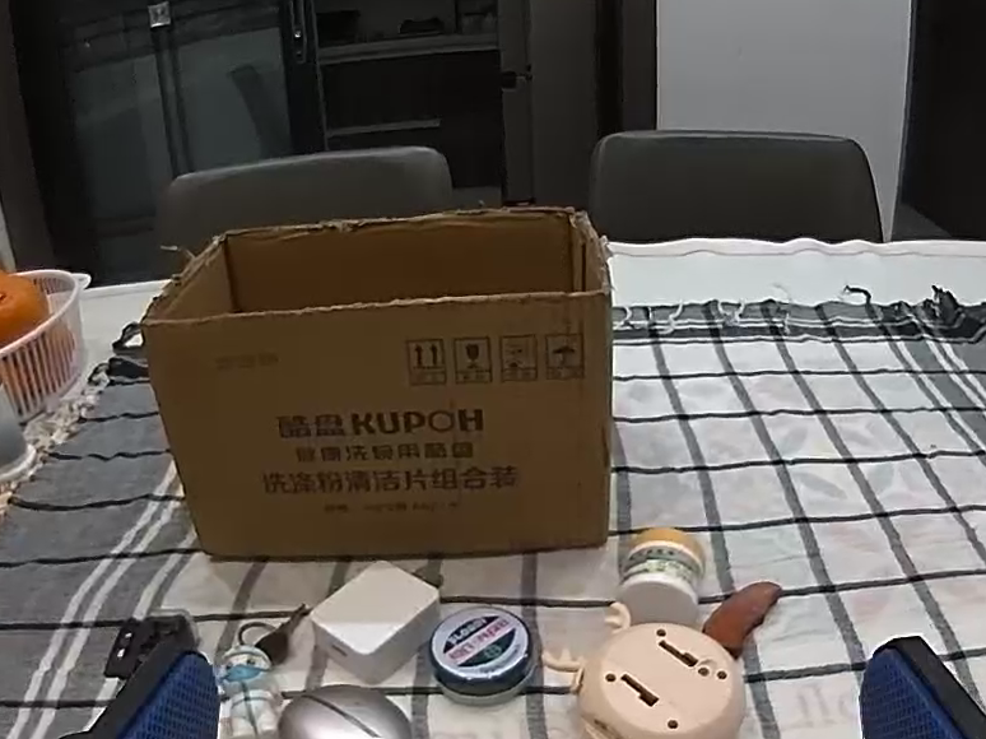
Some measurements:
How wide does the hand have to open to take the round tin @ column 484, row 656?
about 49 mm
How far are the round tin @ column 484, row 656 and the cardboard box @ column 399, row 386 from each other?
about 129 mm
Report the depth value at the white charger.
about 357 mm
